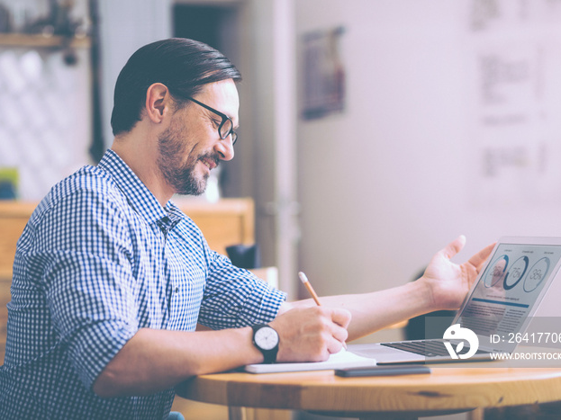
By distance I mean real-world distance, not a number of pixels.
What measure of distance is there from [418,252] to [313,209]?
40.0 inches

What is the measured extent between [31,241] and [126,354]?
30cm

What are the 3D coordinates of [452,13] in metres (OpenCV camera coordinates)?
(0.85, -0.97, 3.24)

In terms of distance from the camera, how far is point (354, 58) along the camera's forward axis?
12.7 ft

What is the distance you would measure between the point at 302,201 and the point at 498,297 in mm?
3033

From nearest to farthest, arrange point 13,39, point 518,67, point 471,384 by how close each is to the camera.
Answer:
point 471,384, point 518,67, point 13,39

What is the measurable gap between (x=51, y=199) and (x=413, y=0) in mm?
2784

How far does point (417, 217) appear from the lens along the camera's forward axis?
3412mm

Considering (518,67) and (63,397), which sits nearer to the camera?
(63,397)

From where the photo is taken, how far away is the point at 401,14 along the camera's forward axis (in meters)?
3.55

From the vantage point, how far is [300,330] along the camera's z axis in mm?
1152

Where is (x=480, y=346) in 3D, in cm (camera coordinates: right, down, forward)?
(40, 27, 129)

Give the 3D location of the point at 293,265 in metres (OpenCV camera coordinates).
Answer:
(0.08, 0.35, 4.13)

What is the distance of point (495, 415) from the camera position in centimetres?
274

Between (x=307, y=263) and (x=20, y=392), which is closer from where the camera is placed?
(x=20, y=392)

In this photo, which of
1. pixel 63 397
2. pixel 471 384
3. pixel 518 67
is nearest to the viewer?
pixel 471 384

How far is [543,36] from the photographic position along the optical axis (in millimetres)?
2801

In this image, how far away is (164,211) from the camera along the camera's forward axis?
4.34ft

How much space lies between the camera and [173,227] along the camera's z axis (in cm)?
139

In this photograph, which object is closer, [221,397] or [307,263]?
[221,397]

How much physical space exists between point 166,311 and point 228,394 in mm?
311

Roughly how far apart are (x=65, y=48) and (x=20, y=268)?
323 cm

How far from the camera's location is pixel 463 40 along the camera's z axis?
3188 millimetres
